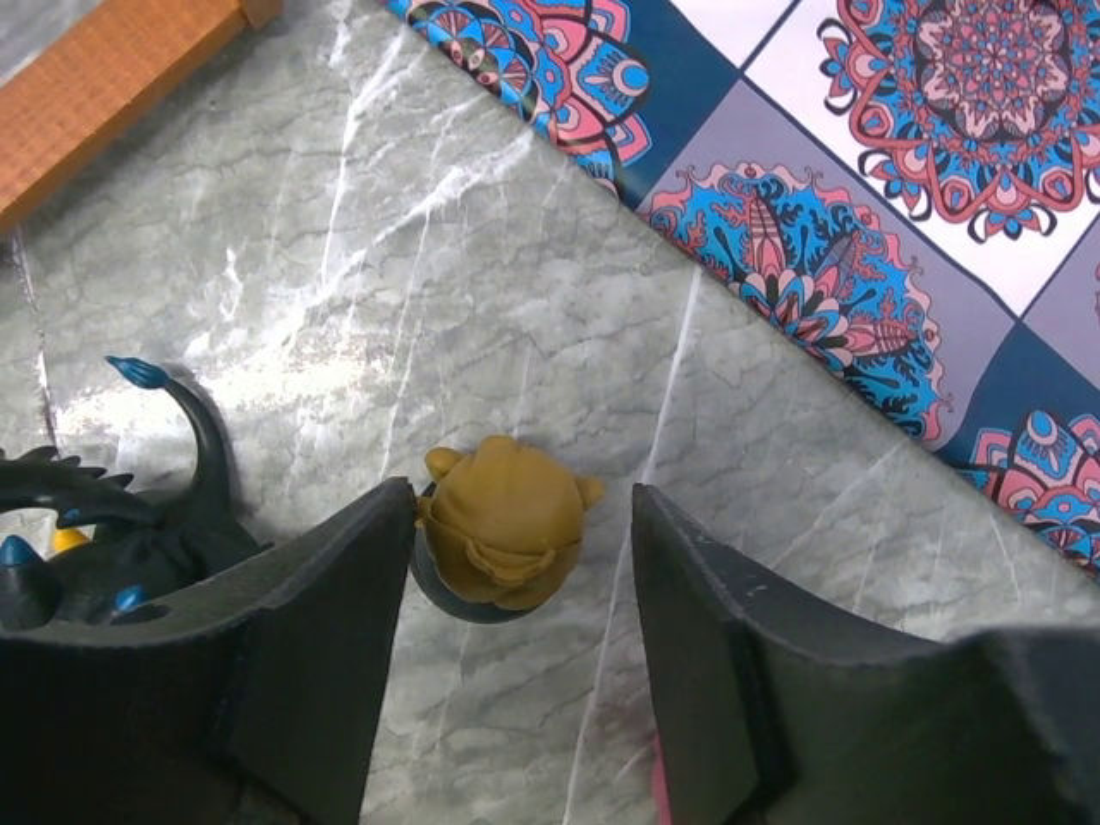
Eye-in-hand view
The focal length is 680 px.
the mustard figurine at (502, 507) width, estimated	3.9 centimeters
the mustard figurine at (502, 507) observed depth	14.4 centimeters
